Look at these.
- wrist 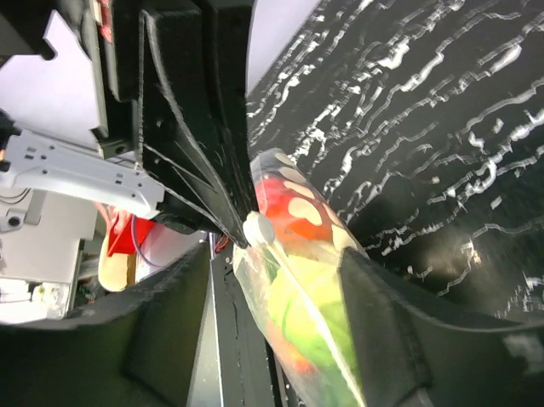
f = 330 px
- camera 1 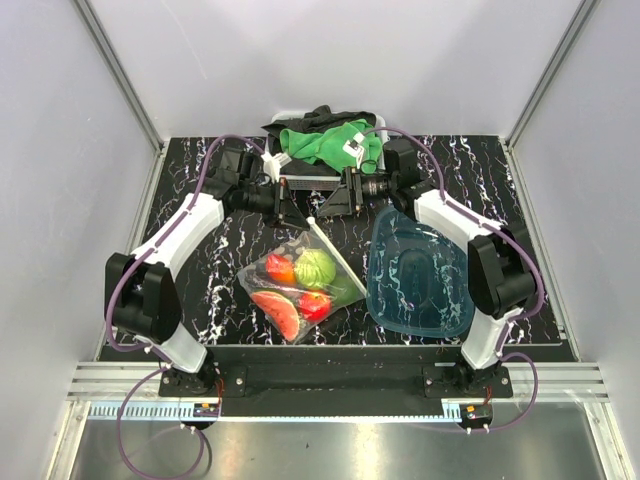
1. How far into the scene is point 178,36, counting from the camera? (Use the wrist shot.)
13.5 centimeters.
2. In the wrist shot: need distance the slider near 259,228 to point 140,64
9.4 centimeters.
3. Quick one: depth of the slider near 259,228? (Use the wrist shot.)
17.4 centimeters.
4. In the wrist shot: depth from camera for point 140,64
14.6 centimeters.
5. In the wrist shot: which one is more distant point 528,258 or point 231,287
Point 231,287.
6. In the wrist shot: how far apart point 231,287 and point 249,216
40.7 centimeters.
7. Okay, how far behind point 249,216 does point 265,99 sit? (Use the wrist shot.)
45.0 centimeters.
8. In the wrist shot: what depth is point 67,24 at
18.7 centimeters.
